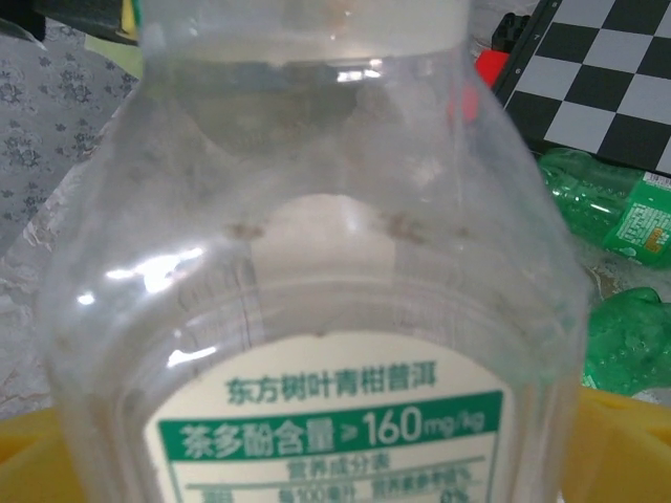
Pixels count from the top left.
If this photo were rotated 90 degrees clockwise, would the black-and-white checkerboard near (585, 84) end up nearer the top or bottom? Bottom.
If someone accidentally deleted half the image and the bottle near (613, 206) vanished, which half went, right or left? Right.
